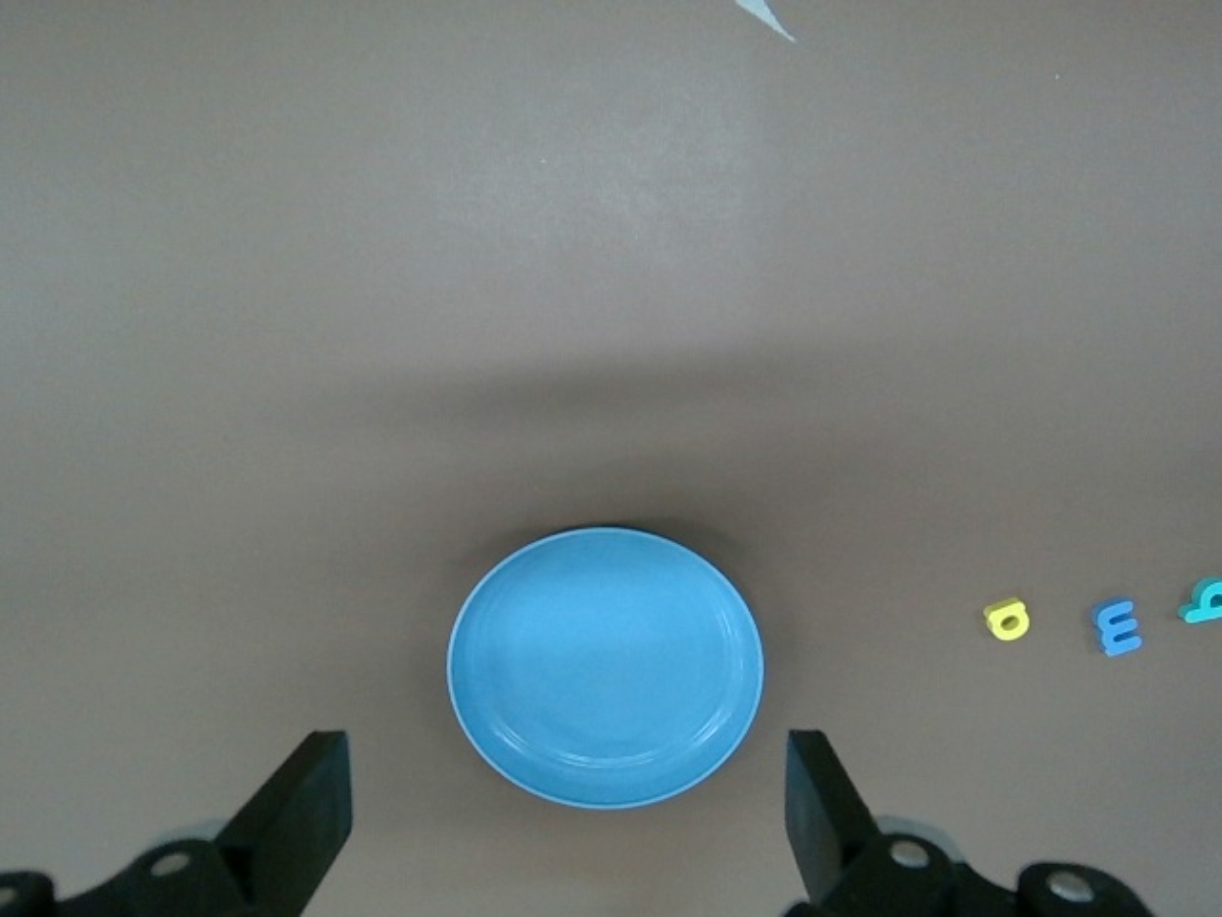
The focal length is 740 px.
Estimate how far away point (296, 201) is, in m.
0.415
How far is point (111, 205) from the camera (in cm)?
41.6
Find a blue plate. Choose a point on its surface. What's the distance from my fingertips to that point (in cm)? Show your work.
Where the fingertips would meet: pixel (570, 746), depth ≈ 16.4 cm
Blue plate: pixel (608, 658), depth ≈ 48.0 cm
Forward = object depth - fingertip depth = 48.0 - 16.4 = 31.6 cm
Right of the fingertips ≈ 0.5 cm
Down from the fingertips ≈ 6.2 cm
Total distance = √(forward² + right² + down²) = √(31.6² + 0.5² + 6.2²) = 32.2 cm
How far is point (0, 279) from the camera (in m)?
0.426
